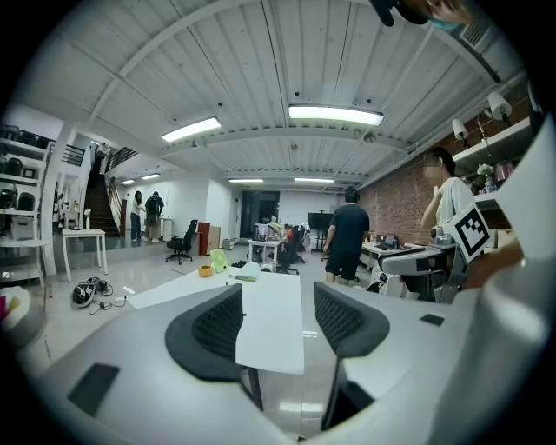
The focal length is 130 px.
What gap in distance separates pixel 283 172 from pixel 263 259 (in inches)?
108.54

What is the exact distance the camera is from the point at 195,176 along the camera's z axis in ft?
12.124

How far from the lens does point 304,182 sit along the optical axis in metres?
4.260

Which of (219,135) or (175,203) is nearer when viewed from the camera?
(219,135)

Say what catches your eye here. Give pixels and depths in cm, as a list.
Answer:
- table [271, 322]: 41.5 cm

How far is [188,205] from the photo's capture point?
12.025 ft

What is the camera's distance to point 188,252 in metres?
3.154

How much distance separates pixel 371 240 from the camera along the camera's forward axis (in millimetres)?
3215

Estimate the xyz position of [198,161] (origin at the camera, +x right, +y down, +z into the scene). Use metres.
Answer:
(-2.423, -1.859, 3.408)

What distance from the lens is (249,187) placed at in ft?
15.724

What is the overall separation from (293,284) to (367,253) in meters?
3.526

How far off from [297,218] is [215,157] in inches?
129.42

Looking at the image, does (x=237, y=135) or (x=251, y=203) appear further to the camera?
(x=251, y=203)

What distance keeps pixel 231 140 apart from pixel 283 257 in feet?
8.307

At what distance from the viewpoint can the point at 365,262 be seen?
326.8 centimetres

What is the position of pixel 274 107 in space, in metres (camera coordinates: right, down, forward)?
(-0.054, -1.766, 1.629)

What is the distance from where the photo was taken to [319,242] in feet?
16.409

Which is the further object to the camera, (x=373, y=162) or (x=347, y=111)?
(x=373, y=162)
